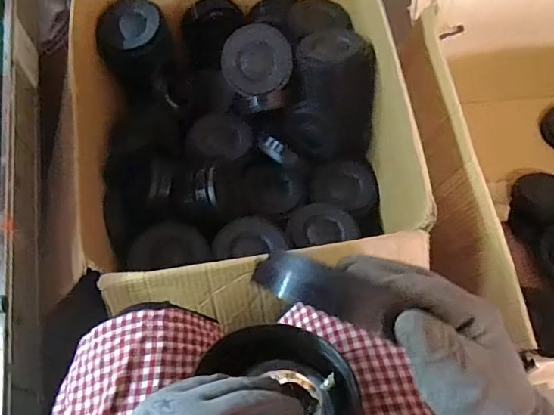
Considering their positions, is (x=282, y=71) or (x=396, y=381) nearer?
(x=396, y=381)

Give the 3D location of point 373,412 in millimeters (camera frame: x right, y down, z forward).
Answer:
(79, 169, 389)

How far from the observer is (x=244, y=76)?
0.850 meters

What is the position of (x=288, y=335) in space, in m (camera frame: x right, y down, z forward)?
(0.010, 0.109, 0.400)

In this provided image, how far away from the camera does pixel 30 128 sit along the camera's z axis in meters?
0.789

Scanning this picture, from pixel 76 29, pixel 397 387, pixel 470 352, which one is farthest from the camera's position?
pixel 76 29

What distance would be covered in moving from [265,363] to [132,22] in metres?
0.690

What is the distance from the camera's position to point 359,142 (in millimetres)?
900

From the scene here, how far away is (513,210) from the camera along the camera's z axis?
0.989 meters

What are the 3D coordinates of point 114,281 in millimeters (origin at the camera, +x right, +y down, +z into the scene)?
(-201, 92, 577)

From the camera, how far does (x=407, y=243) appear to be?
0.603 metres

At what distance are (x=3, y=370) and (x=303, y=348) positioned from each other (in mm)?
339

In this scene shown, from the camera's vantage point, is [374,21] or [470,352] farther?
[374,21]

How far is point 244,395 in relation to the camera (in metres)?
0.309

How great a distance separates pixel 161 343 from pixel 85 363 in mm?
72

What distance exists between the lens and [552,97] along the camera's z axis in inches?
42.38

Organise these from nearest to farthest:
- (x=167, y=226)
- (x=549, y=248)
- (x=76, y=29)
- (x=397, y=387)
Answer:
(x=397, y=387), (x=167, y=226), (x=76, y=29), (x=549, y=248)

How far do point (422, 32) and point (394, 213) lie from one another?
309mm

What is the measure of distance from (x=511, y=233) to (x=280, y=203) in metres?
0.480

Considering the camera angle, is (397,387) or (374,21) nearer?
(397,387)

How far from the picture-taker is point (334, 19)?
0.921 m

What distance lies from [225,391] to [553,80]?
3.439 ft

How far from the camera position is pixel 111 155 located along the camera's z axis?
2.579ft
